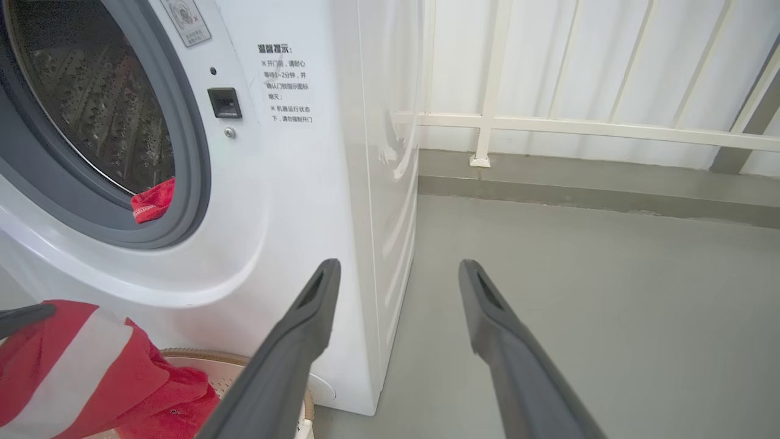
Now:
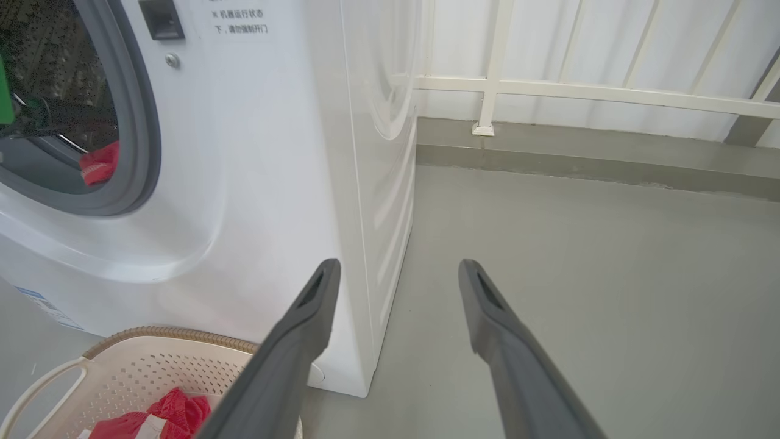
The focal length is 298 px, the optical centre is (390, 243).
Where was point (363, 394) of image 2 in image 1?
[371, 412]
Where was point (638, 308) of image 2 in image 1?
[628, 330]
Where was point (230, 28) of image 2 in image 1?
[284, 118]
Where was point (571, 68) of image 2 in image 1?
[560, 106]
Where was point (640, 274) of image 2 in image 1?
[630, 297]
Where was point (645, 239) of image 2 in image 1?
[635, 265]
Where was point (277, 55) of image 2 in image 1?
[318, 137]
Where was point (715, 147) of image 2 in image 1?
[700, 175]
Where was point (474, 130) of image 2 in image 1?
[471, 162]
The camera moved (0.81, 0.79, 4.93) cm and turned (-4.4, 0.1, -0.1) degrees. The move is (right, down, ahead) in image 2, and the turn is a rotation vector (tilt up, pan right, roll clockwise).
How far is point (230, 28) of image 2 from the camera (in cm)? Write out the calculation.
Match in image 1: (284, 118)
Lens distortion: small
Without the rotation = (284, 118) rotated by (4.4, -0.1, 0.1) degrees = (280, 90)
Shift in y = 90 - 28 = 62 px
Pixels from centre = 90 - 243 = -153 px
Depth = (focal length × move down - pixels from centre × move ahead) / shift = (298 × 0.79 - (-153) × 4.93) / 62 = (235.42 - (-754.29)) / 62 = 989.71 / 62 = 16.0 cm
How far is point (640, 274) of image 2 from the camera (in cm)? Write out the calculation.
Match in image 1: (630, 297)
Lens distortion: small
Without the rotation = (630, 297) rotated by (4.4, -0.1, 0.1) degrees = (626, 274)
Shift in x = 626 - 640 = -14 px
Pixels from centre = 626 - 390 = 236 px
Depth = (focal length × move right - pixels from centre × move ahead) / shift = (298 × 0.81 - 236 × 4.93) / (-14) = (241.38 - 1163.48) / (-14) = -922.1 / (-14) = 65.9 cm
